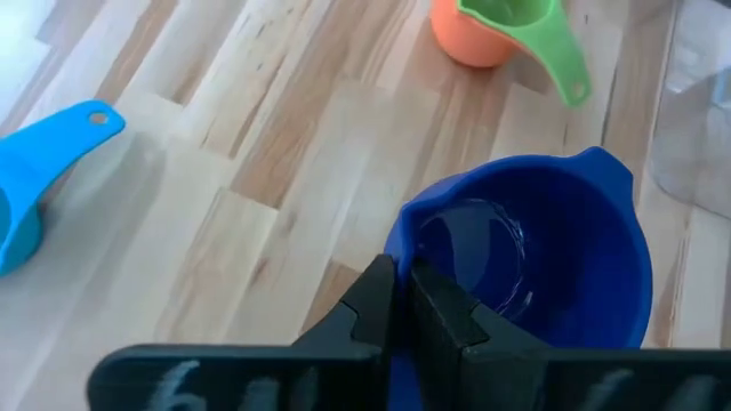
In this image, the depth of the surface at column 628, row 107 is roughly 32.7 centimetres.
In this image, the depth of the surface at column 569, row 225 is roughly 12.8 centimetres.
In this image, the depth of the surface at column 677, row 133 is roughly 32.7 centimetres.
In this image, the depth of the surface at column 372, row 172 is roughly 27.6 centimetres.
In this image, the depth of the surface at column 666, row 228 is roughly 30.6 centimetres.
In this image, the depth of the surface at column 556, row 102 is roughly 31.7 centimetres.
